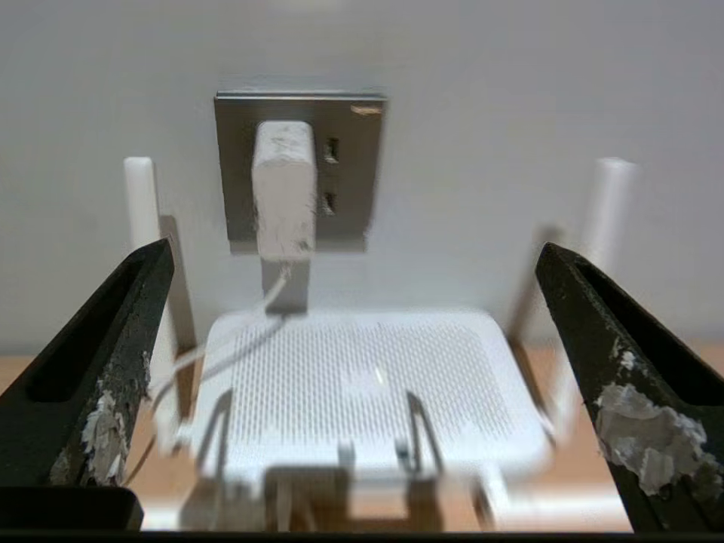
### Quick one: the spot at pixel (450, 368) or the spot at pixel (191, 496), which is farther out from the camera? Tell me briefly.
The spot at pixel (450, 368), by depth.

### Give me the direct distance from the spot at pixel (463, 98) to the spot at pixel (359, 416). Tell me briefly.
Around 194 mm, point to point.

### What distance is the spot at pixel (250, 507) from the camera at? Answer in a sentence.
That's 273 mm.

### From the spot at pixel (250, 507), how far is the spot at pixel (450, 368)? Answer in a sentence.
I'd say 149 mm.

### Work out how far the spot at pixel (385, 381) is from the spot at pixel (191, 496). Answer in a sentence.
It's about 135 mm.

